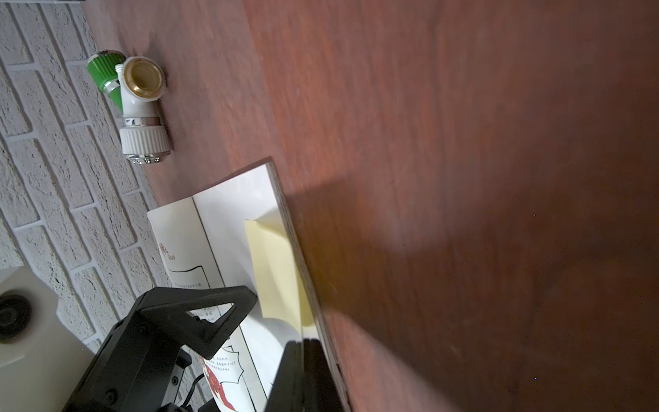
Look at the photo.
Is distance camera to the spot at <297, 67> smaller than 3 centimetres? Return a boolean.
false
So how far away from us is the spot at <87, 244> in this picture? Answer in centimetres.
about 54.5 centimetres
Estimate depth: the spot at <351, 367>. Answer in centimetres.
about 11.1 centimetres
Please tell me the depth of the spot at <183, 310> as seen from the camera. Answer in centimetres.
about 17.3 centimetres
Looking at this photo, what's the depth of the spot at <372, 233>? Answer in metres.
about 0.074 metres
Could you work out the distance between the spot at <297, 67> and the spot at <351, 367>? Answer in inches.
about 4.2 inches
